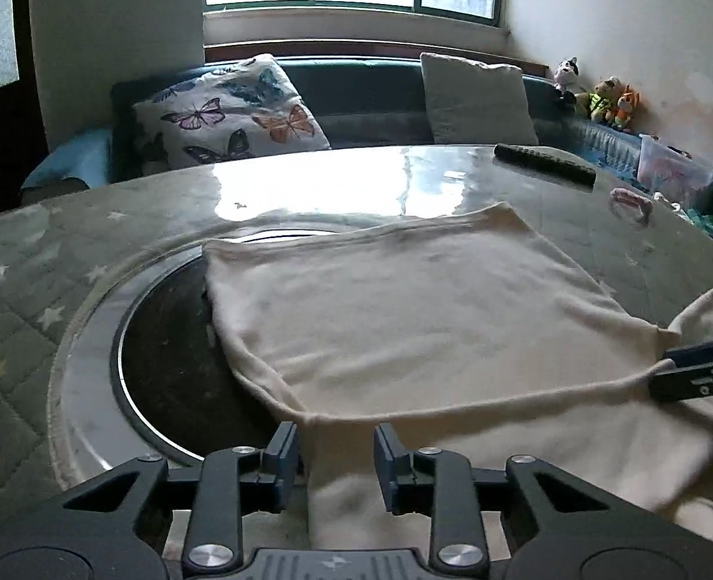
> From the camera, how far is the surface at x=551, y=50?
2.276 m
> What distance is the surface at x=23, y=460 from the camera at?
0.161 m
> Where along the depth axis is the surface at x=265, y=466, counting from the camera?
0.100 m
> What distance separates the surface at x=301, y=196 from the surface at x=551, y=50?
2.717 m
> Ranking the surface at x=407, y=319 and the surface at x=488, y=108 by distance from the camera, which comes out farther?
the surface at x=488, y=108
